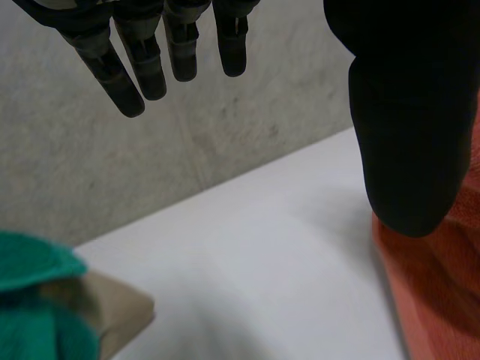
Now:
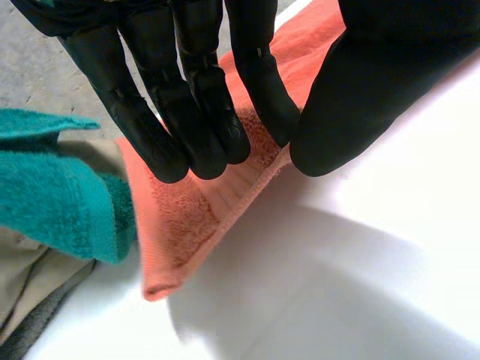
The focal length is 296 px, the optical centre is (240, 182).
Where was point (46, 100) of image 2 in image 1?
[72, 172]
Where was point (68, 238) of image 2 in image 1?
out of view
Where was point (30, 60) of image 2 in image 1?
[72, 137]
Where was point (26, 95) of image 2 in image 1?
[56, 165]
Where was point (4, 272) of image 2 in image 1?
out of view
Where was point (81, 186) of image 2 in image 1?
out of view
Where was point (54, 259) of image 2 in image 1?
out of view
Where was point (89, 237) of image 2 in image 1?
out of view
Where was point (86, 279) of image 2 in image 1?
out of view
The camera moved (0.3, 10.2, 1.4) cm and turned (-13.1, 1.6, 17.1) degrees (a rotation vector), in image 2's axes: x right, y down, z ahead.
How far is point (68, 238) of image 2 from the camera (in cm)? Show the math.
Match in image 1: out of view, so can't triangulate
Depth by eye ≈ 16.2 cm
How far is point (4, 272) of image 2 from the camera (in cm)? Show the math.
Match in image 1: out of view, so can't triangulate
Depth by eye ≈ 18.9 cm
